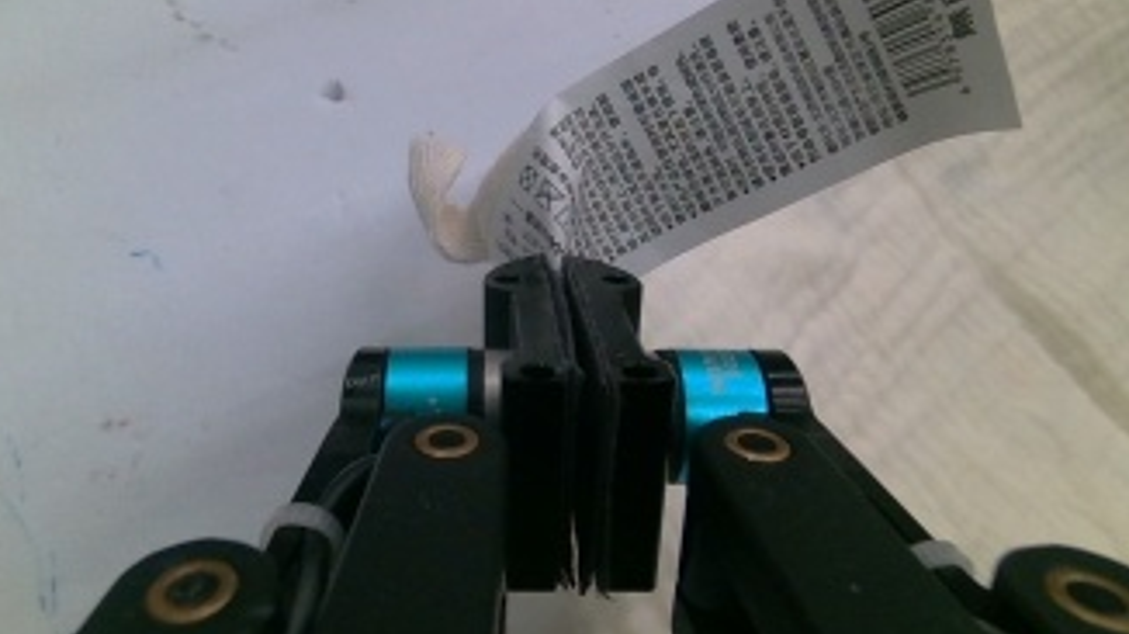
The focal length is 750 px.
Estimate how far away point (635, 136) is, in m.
0.123
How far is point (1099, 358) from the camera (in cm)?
17.1
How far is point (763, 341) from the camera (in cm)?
16.0
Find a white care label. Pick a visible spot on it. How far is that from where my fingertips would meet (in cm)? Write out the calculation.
Where the fingertips would meet: pixel (545, 337), depth ≈ 11.4 cm
White care label: pixel (836, 71), depth ≈ 9.9 cm
Forward = object depth − fingertip depth = 9.9 − 11.4 = -1.5 cm
Right of the fingertips ≈ 3.7 cm
Down from the fingertips ≈ -3.6 cm
Straight-line distance = √(forward² + right² + down²) = √((-1.5)² + 3.7² + (-3.6)²) = 5.4 cm
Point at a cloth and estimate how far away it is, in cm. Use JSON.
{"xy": [978, 292], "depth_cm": 17.5}
